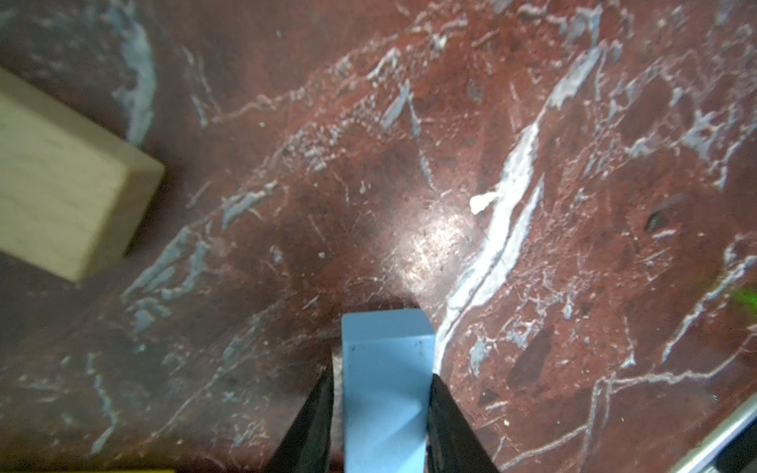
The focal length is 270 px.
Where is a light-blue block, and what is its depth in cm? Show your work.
Location: (387, 339)
Endpoints: (344, 391), (429, 391)
Size in pixels = 429 - 344 = 85 px
Physical size ~ 2.7 cm
Depth = focal length * physical size / size in pixels = 270 * 2.7 / 85 = 8.6 cm
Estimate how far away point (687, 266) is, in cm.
11.2
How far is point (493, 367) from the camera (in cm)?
10.9
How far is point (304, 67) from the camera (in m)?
0.070
